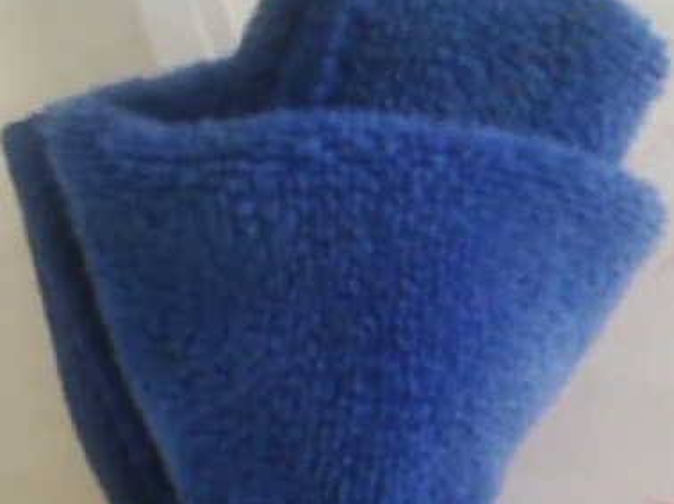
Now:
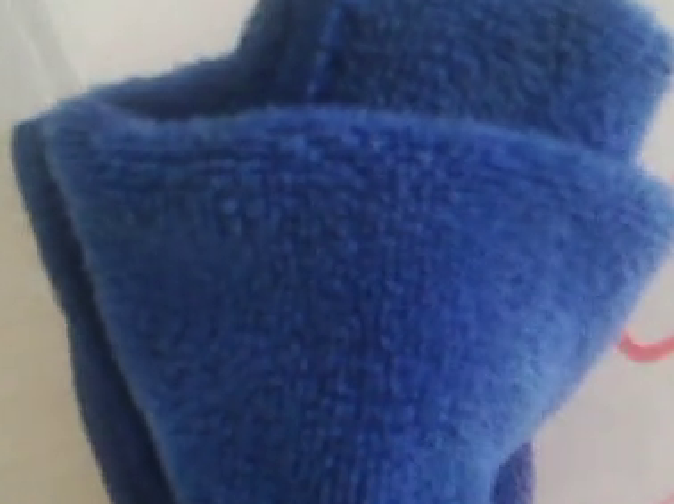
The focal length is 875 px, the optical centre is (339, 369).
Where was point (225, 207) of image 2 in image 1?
moved
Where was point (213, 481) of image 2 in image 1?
moved
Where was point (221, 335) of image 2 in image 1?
moved
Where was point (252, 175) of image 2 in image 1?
moved
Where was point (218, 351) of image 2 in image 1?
moved
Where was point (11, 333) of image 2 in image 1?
hidden
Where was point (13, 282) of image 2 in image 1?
hidden
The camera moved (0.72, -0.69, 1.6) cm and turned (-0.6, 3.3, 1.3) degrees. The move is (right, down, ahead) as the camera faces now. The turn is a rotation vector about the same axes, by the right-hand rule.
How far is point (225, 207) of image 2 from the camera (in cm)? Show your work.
Same point in image 1: it moved, so can't triangulate
Depth ~ 8.1 cm
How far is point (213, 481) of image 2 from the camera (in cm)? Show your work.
Same point in image 1: it moved, so can't triangulate
Depth ~ 9.1 cm
